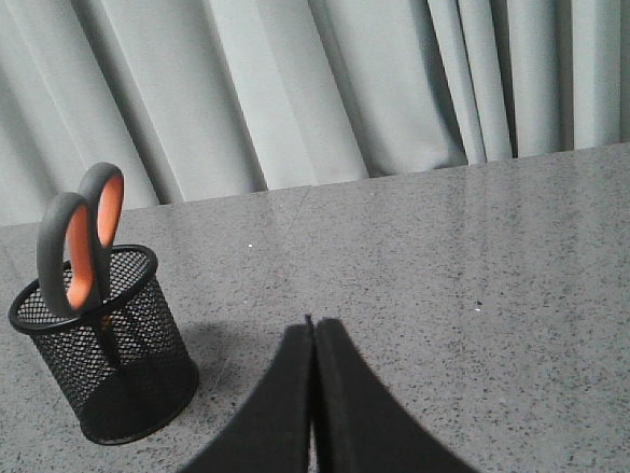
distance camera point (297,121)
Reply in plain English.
From where the picture was taken, point (297,121) is about 0.606 m away.
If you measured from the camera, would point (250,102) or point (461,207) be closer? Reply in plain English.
Measured from the camera, the closer of point (250,102) and point (461,207) is point (461,207).
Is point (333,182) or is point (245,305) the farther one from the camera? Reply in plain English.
Between point (245,305) and point (333,182), the one that lies farther from the camera is point (333,182).
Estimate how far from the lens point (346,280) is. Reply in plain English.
From the look of it, point (346,280) is 0.442 m from the camera.
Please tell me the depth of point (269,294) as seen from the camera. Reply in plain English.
Relative to the camera, point (269,294) sits at a depth of 0.450 m.
